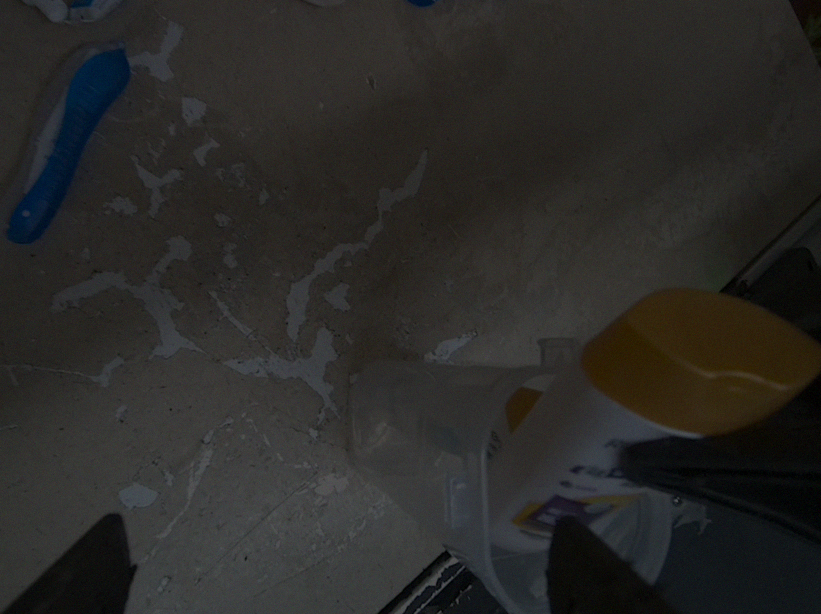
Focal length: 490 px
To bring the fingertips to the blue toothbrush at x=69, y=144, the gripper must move thirteen centimetres to the left, three centimetres up and seventeen centimetres forward.
